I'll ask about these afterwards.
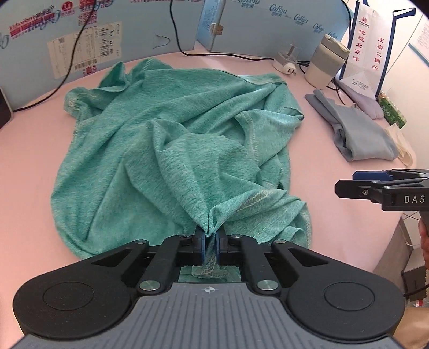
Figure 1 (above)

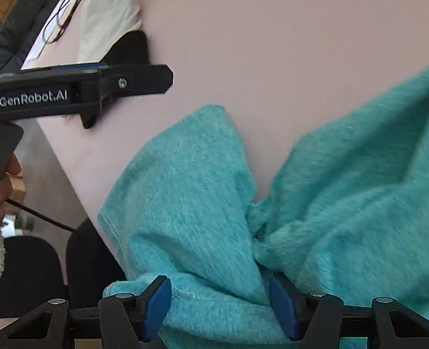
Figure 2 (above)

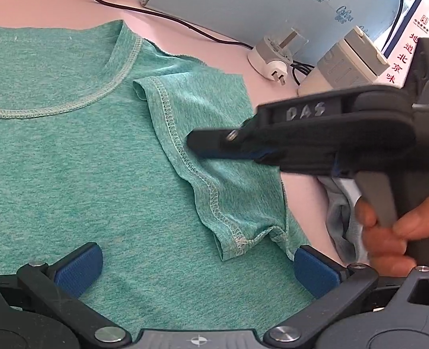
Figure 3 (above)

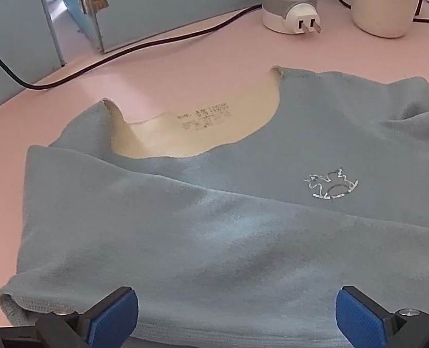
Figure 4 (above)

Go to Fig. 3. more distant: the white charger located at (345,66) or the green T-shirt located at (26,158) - the white charger
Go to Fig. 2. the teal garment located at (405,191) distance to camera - 10 centimetres
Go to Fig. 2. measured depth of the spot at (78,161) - 38 centimetres
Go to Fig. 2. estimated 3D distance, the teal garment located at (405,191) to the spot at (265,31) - 19 centimetres
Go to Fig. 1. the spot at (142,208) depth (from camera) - 18 centimetres
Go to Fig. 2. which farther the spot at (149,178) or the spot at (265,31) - the spot at (265,31)
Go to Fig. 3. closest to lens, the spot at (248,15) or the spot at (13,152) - the spot at (13,152)
